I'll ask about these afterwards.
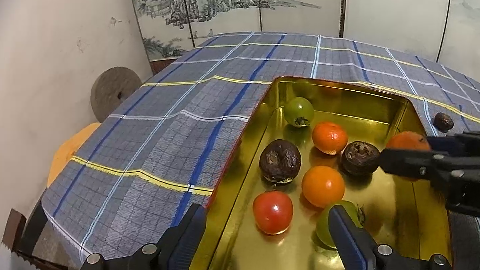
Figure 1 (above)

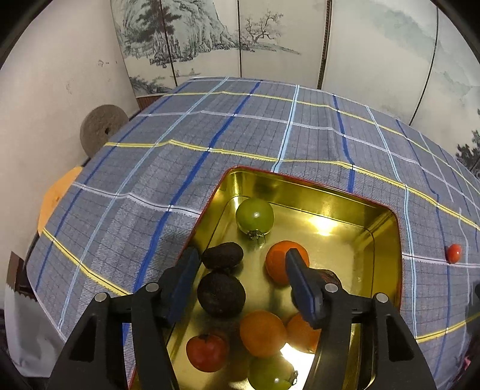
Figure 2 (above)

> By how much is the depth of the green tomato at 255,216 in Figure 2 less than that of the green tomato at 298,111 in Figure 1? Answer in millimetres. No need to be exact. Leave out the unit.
71
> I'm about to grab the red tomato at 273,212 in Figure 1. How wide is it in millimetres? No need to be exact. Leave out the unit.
30
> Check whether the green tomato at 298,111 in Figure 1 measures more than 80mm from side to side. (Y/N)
N.
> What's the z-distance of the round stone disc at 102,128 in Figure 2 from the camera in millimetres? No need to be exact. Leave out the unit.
1037
